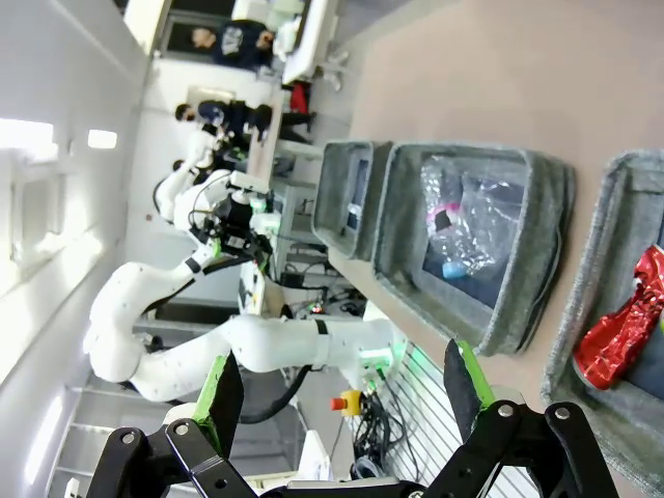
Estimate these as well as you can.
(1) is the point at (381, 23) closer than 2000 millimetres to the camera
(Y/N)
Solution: N
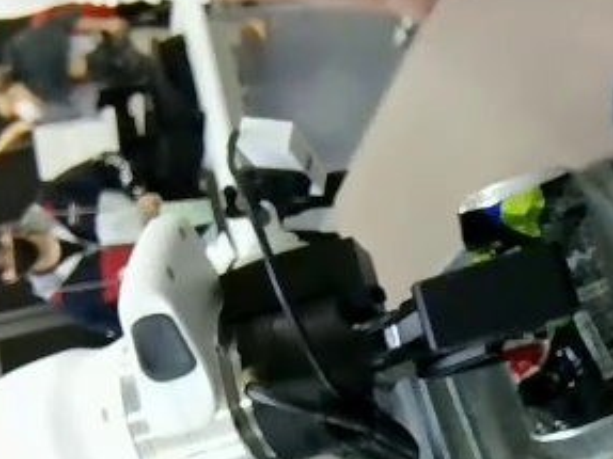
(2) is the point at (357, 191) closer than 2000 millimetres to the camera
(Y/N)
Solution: Y
